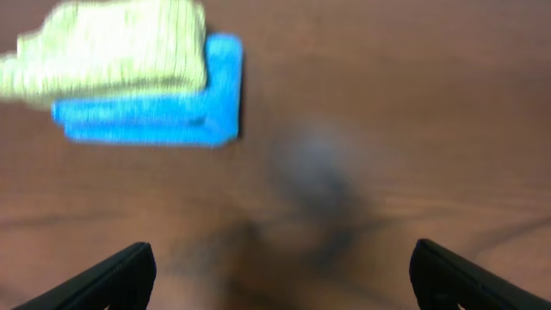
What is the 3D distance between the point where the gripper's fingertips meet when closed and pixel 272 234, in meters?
0.124

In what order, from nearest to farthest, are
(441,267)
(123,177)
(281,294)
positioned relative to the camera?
(441,267)
(281,294)
(123,177)

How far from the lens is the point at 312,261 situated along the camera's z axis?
207 mm

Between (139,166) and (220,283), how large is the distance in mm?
122

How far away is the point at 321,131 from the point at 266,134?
5.2 cm

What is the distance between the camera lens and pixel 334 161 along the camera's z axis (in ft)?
0.817

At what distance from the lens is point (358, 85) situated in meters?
0.295

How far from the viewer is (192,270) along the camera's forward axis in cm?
20.1

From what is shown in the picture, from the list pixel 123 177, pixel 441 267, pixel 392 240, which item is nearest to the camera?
pixel 441 267

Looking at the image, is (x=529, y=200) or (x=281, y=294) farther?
(x=529, y=200)

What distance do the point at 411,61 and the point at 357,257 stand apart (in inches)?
9.15

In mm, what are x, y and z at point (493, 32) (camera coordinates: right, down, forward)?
(271, -155, 347)

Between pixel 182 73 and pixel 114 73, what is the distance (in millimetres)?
51

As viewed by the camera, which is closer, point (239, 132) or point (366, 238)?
point (366, 238)

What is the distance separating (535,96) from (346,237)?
0.877 feet

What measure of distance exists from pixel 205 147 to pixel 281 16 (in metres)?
0.207

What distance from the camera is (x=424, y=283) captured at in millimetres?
88

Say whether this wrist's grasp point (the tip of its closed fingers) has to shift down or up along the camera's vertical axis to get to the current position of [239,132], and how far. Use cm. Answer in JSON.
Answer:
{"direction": "up", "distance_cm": 5.5}

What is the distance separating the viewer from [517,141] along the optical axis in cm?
26.4

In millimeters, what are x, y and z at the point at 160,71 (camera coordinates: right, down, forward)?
(-92, -66, 218)

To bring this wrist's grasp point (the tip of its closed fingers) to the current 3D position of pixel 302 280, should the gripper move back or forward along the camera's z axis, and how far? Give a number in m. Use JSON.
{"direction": "forward", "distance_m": 0.105}

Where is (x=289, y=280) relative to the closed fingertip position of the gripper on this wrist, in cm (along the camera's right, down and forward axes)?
(0.9, 5.6, 10.5)

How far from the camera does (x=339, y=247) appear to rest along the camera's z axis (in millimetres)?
212

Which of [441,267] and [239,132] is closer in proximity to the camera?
[441,267]

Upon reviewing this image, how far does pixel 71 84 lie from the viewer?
8.33 inches

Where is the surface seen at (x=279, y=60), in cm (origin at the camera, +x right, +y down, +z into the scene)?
(0.2, -10.5, 31.1)

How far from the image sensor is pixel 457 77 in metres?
0.305
